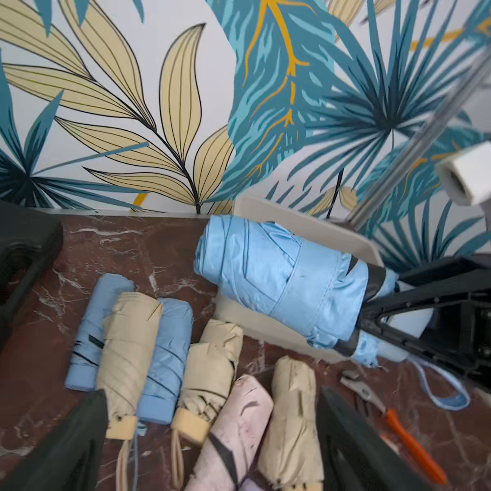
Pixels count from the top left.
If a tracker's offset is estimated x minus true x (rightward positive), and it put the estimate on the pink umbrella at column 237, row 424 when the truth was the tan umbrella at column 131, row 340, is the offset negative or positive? positive
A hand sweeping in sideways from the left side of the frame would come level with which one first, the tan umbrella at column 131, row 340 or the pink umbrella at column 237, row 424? the tan umbrella
